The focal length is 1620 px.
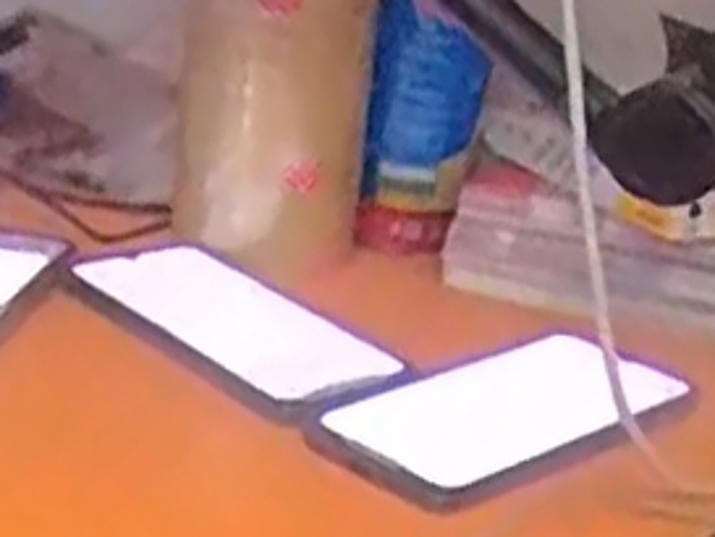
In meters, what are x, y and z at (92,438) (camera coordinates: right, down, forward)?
(-0.118, 0.076, 0.715)

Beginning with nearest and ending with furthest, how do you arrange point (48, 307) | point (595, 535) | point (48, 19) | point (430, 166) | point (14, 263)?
point (595, 535)
point (48, 307)
point (14, 263)
point (430, 166)
point (48, 19)

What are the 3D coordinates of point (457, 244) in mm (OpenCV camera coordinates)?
(51, -12, 843)

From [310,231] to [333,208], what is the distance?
1.7cm

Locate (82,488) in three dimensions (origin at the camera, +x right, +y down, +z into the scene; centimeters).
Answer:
(-12.4, 10.0, 72.7)

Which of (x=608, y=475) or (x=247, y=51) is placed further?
(x=247, y=51)

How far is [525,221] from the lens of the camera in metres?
0.83

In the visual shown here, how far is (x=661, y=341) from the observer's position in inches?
30.24

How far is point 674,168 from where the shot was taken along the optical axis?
55.6 centimetres

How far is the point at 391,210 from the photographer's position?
87.7 cm

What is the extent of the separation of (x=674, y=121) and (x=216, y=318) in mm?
330

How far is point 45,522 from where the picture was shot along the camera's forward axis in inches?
29.14

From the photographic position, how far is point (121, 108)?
3.131ft

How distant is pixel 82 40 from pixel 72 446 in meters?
0.32

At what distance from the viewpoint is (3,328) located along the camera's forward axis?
70.4cm

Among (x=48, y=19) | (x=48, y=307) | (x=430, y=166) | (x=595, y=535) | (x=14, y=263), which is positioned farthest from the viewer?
(x=48, y=19)

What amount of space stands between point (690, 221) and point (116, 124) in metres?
0.36

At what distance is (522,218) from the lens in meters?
0.83

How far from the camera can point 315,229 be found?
0.84 meters

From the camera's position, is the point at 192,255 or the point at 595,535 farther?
the point at 192,255

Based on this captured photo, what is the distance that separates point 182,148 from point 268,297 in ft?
0.29

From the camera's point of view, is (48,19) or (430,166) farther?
(48,19)

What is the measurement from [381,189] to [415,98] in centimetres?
5.3
